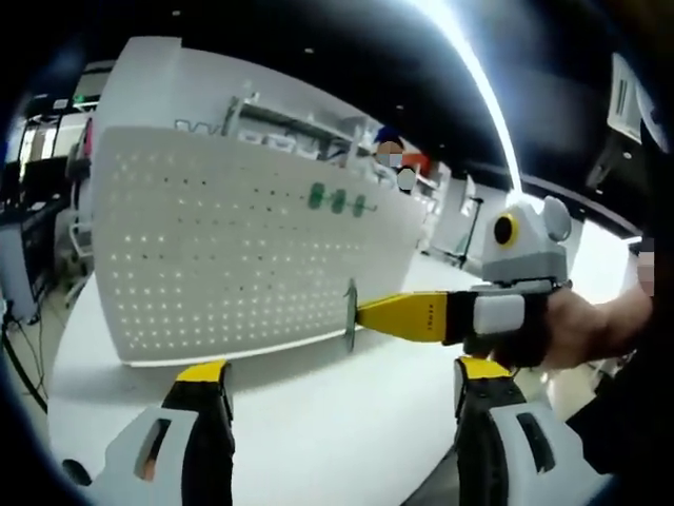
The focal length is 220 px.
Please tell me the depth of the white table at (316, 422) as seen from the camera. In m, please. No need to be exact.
0.29
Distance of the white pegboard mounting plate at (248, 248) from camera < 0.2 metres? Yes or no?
No
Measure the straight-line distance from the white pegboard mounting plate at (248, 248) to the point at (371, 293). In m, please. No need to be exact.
0.35
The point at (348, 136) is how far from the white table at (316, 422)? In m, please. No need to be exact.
2.89
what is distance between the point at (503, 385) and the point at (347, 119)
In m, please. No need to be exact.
3.50
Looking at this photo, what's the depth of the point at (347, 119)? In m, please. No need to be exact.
2.86
